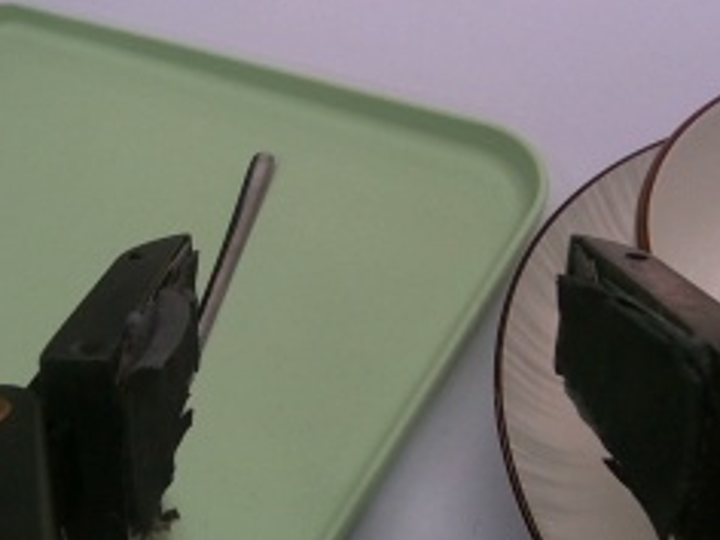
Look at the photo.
Where in the image do you see a spoon handle, and how far from the camera (in millimetres)?
(239, 233), 253 millimetres
The spot at (141, 428) vs the spot at (361, 105): is the first one farther from the camera? (Y/N)
N
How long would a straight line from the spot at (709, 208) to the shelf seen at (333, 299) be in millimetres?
not found
depth from camera for the spot at (7, 99)
I need it in millimetres.
343 millimetres
